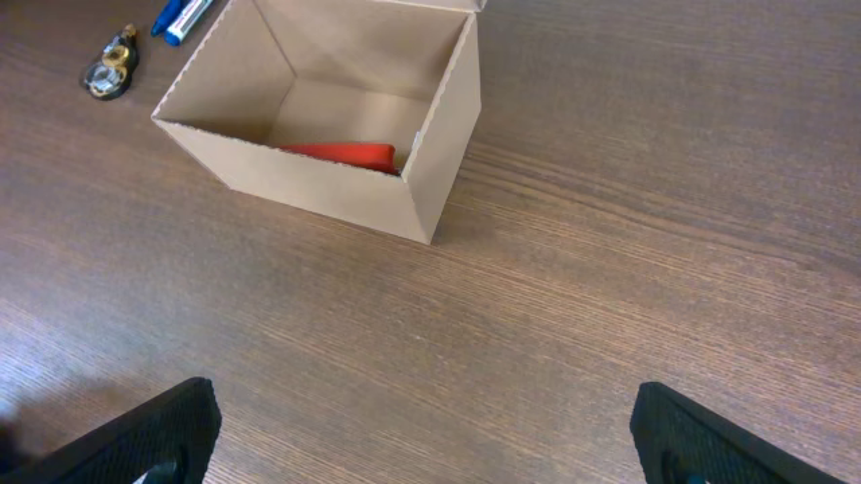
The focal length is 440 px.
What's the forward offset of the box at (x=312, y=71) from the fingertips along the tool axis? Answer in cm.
36.6 cm from the fingertips.
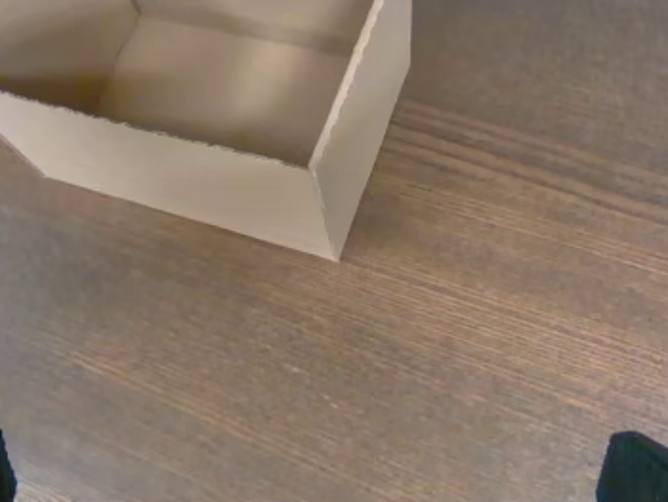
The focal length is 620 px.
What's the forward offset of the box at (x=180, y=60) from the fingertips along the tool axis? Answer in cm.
34.0 cm from the fingertips.
